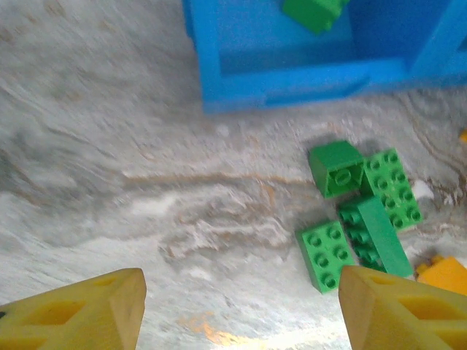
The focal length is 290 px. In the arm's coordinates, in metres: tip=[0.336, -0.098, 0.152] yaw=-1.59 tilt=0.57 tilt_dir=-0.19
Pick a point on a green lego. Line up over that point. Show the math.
Green lego: pixel (323, 244)
Spot straight below the gripper: (222, 238)
Offset right in the image ~ 0.075 m
Offset up in the image ~ -0.004 m
Image right, in the arm's axes = (cos(yaw), sin(yaw)) = (cos(-1.59), sin(-1.59)) = (-0.019, -1.000)
Image up, in the arm's axes = (-sin(yaw), cos(yaw)) = (1.000, -0.019)
Move = offset right * image right + offset up * image up = 0.075 * (-0.019, -1.000) + (-0.004) * (1.000, -0.019) = (-0.005, -0.075) m
Goal = tip + move = (0.336, -0.098) + (-0.005, -0.075) = (0.331, -0.173) m
Length of the move = sqrt((-0.005)**2 + (-0.075)**2) = 0.075 m
Lined up to begin with (within 0.02 m)? 0.075 >= 0.02, so no
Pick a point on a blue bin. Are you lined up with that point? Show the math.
Blue bin: pixel (261, 61)
Spot straight below the gripper: (222, 238)
Offset right in the image ~ 0.031 m
Offset up in the image ~ 0.145 m
Image right, in the arm's axes = (cos(yaw), sin(yaw)) = (cos(-1.59), sin(-1.59)) = (-0.019, -1.000)
Image up, in the arm's axes = (-sin(yaw), cos(yaw)) = (1.000, -0.019)
Move = offset right * image right + offset up * image up = 0.031 * (-0.019, -1.000) + 0.145 * (1.000, -0.019) = (0.144, -0.034) m
Goal = tip + move = (0.336, -0.098) + (0.144, -0.034) = (0.480, -0.132) m
Length of the move = sqrt(0.144**2 + (-0.034)**2) = 0.148 m
Lined up (within 0.02 m)? 0.148 >= 0.02, so no
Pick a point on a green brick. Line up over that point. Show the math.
Green brick: pixel (384, 180)
Spot straight below the gripper: (222, 238)
Offset right in the image ~ 0.124 m
Offset up in the image ~ 0.044 m
Image right, in the arm's axes = (cos(yaw), sin(yaw)) = (cos(-1.59), sin(-1.59)) = (-0.019, -1.000)
Image up, in the arm's axes = (-sin(yaw), cos(yaw)) = (1.000, -0.019)
Move = offset right * image right + offset up * image up = 0.124 * (-0.019, -1.000) + 0.044 * (1.000, -0.019) = (0.042, -0.125) m
Goal = tip + move = (0.336, -0.098) + (0.042, -0.125) = (0.378, -0.223) m
Length of the move = sqrt(0.042**2 + (-0.125)**2) = 0.132 m
Lined up to begin with (within 0.02 m)? 0.132 >= 0.02, so no
